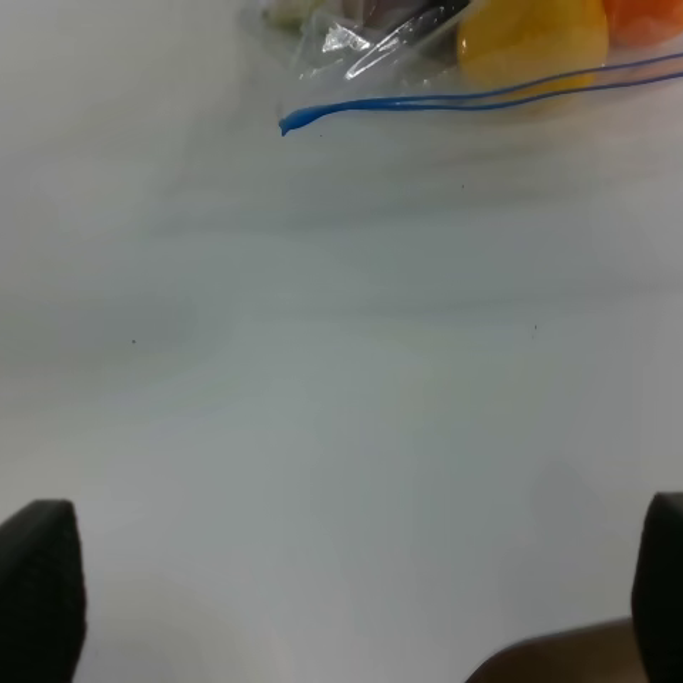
Q1. Self-check: in my camera frame, up or down to aim at the pear at pixel <531, 36>?
A) down
B) up
A1. B)

Q2. Along the approach vector, what's the offset from the TCP to the pear at pixel <531, 36>?
A) 54.2 centimeters
B) 38.2 centimeters
C) 109.3 centimeters
D) 77.0 centimeters
A2. B)

Q3. Estimate the left/right move needed to align the gripper with the pear at pixel <531, 36>.
A) 10.0 centimeters to the right
B) 10.0 centimeters to the left
A3. A)

